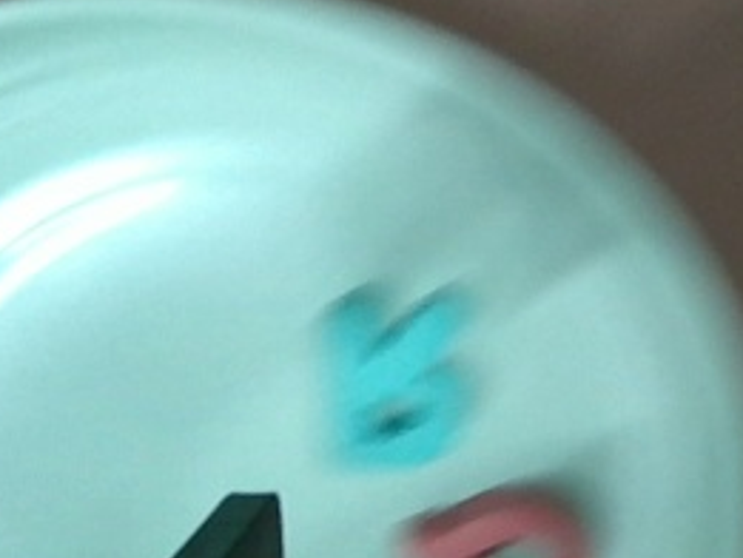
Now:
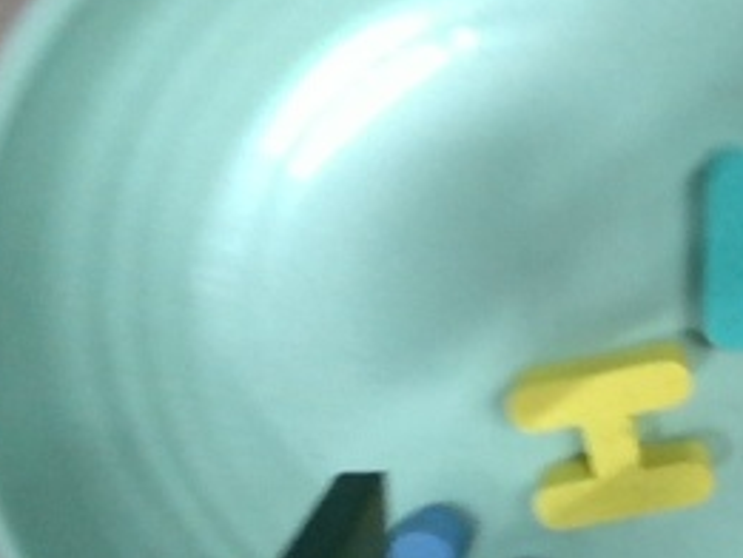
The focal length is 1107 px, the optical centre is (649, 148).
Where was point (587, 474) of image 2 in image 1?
out of view
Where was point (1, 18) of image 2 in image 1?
out of view
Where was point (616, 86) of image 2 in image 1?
[251, 246]
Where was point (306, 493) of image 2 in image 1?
out of view
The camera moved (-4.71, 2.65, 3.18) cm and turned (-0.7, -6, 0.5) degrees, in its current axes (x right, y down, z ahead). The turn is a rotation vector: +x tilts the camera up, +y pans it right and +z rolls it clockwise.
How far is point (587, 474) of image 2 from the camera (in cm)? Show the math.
Match in image 1: out of view, so can't triangulate
Depth ≈ 19.5 cm
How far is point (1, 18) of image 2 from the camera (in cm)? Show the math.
Match in image 1: out of view, so can't triangulate
Depth ≈ 17.9 cm
